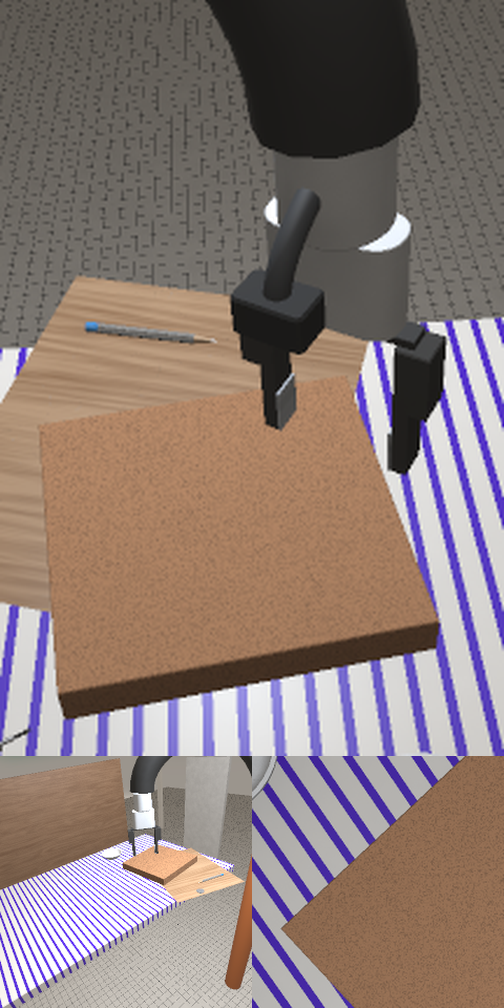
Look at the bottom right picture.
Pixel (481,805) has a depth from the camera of 0.184m.
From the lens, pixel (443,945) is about 0.181m away.
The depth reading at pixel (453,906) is 0.182m.
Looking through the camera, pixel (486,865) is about 0.180m away.
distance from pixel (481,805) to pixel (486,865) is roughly 0.037m
